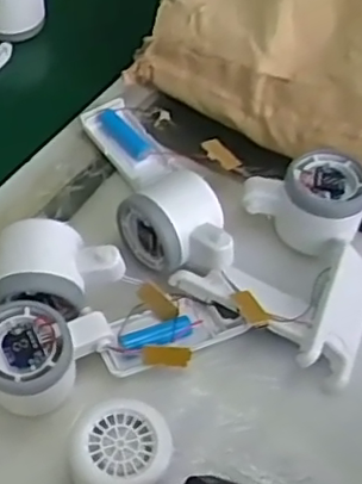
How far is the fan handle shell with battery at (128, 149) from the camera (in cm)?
56.8
